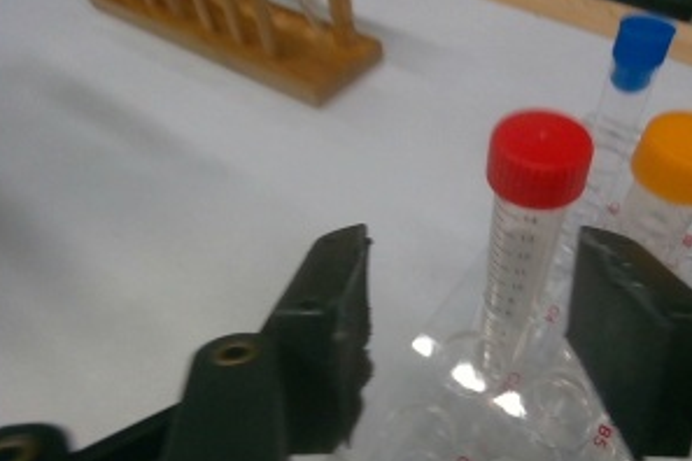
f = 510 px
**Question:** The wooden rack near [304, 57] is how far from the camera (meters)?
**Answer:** 0.324

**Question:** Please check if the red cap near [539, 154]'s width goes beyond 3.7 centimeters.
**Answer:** nope

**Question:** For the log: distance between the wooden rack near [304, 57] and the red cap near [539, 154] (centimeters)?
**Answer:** 26.7

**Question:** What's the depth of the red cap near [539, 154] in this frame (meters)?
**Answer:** 0.097

